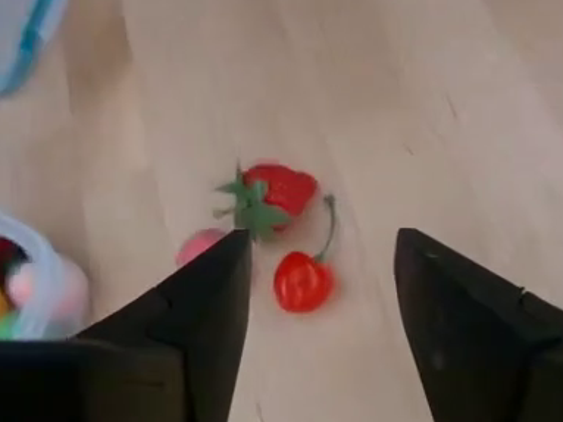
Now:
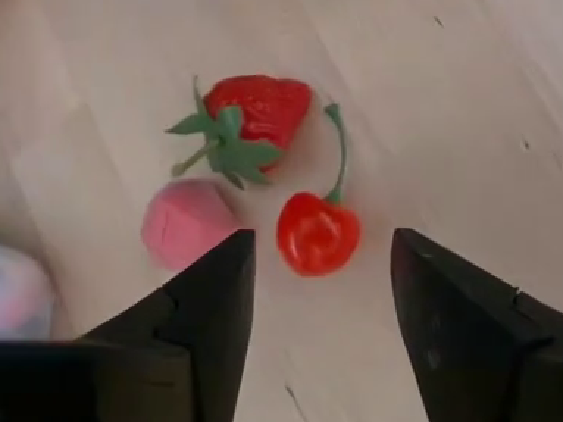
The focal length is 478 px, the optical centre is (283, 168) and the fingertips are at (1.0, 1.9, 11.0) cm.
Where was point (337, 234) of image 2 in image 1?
[317, 283]
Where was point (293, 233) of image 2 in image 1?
[285, 277]
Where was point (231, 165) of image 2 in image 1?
[251, 222]
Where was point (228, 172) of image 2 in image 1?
[248, 227]
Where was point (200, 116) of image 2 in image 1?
[237, 184]
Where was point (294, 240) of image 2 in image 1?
[285, 283]
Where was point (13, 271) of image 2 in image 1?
[67, 276]
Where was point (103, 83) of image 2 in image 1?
[169, 152]
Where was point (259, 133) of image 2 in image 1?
[276, 201]
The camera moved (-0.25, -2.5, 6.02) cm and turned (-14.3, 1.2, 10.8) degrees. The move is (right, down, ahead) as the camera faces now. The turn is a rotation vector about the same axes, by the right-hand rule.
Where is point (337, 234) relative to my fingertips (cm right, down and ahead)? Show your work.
Same point in image 1: (317, 283)
Lens distortion: small
With the camera's turn undone = (317, 283) rotated by (14.3, -1.2, -10.8) degrees = (316, 155)
Shift in y = 155 - 234 = -79 px
Pixels from centre = 155 - 168 = -13 px
Depth = (focal length * move down - pixels from centre * move ahead) / shift = (478 * (-2.5) - (-13) * 6.02) / (-79) = (-1195 - (-78.26)) / (-79) = -1116.74 / (-79) = 14.1 cm
Right of the camera = (x - centre x) * depth / focal length = (337 - 283) * 14.1 / 478 = 1.6 cm
Down from the camera = (y - centre y) * depth / focal length = (234 - 168) * 14.1 / 478 = 1.9 cm
From the fingertips = (right, down, depth) - fingertips = (1.6, 1.9, 14.1) - (1.0, 1.9, 11.0) = (0.6, 0.0, 3.1) cm
Is that point where the fingertips would close? no
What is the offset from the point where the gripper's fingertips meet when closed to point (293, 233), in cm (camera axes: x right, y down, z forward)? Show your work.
Same point in image 1: (285, 277)
Lens distortion: small
With the camera's turn undone = (285, 277) rotated by (14.3, -1.2, -10.8) degrees = (284, 155)
Shift in y = 155 - 233 = -78 px
Pixels from centre = 155 - 168 = -13 px
Depth = (focal length * move down - pixels from centre * move ahead) / shift = (478 * (-2.5) - (-13) * 6.02) / (-78) = (-1195 - (-78.26)) / (-78) = -1116.74 / (-78) = 14.3 cm
Right of the camera = (x - centre x) * depth / focal length = (293 - 283) * 14.3 / 478 = 0.3 cm
Down from the camera = (y - centre y) * depth / focal length = (233 - 168) * 14.3 / 478 = 1.9 cm
From the fingertips = (right, down, depth) - fingertips = (0.3, 1.9, 14.3) - (1.0, 1.9, 11.0) = (-0.7, 0.0, 3.3) cm
Is that point where the fingertips would close? no
